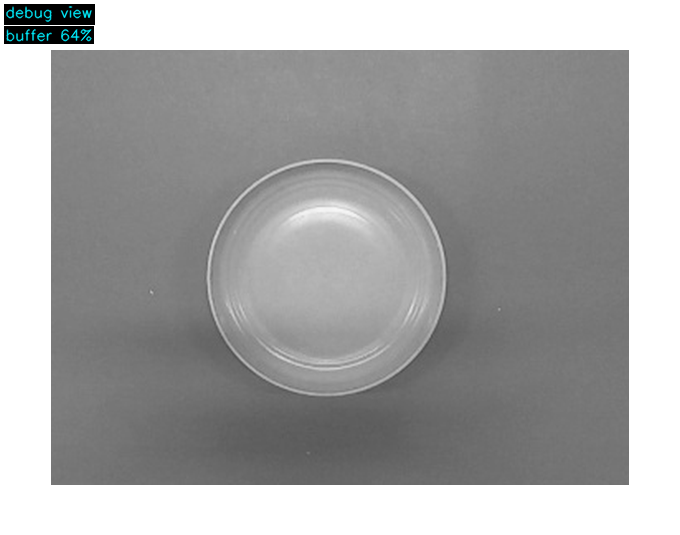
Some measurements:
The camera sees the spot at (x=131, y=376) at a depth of 0.559 metres.
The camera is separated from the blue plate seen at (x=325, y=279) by 0.547 metres.
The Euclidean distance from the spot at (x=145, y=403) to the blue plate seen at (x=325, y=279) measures 0.199 metres.
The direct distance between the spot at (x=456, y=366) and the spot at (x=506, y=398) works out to 0.054 metres.
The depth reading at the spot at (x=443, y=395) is 0.571 metres.
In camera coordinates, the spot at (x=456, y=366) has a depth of 0.568 metres.
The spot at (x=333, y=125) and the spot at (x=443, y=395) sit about 0.251 metres from each other.
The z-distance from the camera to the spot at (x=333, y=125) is 0.539 metres.
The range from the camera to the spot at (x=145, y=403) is 0.562 metres.
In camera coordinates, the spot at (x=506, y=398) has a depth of 0.573 metres.
